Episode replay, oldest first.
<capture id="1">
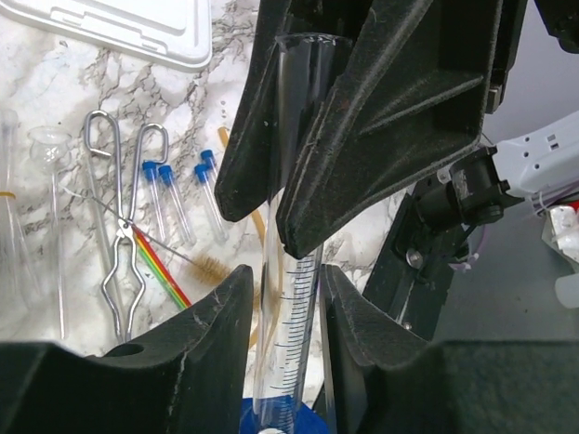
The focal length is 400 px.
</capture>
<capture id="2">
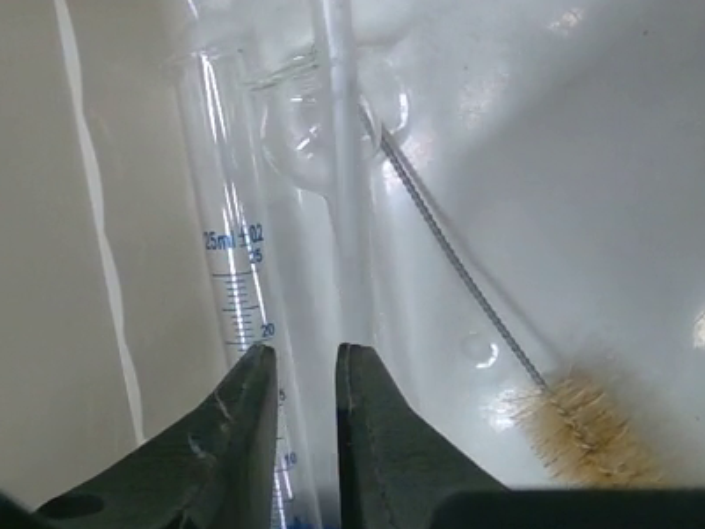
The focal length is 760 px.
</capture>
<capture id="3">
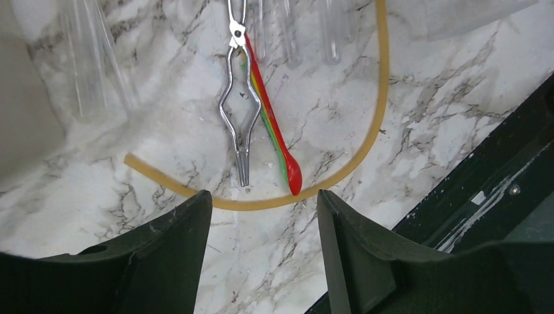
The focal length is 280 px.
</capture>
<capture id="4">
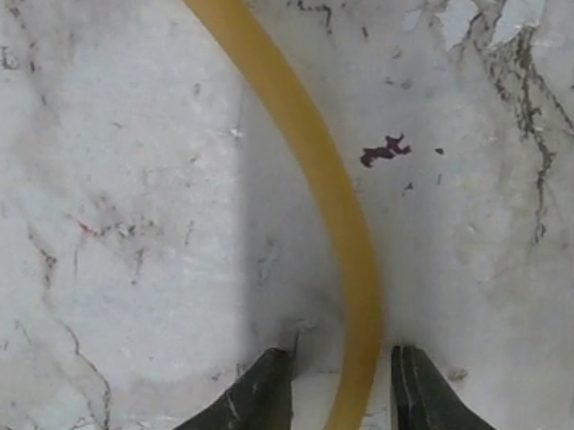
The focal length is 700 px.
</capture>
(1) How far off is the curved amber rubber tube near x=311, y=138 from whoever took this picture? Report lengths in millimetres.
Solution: 129
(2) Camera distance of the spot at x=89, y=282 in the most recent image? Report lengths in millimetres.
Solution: 147
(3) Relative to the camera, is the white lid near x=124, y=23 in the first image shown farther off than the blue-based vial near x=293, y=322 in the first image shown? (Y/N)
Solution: Y
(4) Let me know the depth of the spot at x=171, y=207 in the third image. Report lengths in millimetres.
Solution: 248
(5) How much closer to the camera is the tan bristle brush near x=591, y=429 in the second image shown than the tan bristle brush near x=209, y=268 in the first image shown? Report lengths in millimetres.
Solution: 188
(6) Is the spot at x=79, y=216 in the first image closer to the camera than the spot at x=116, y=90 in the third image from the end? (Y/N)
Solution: N
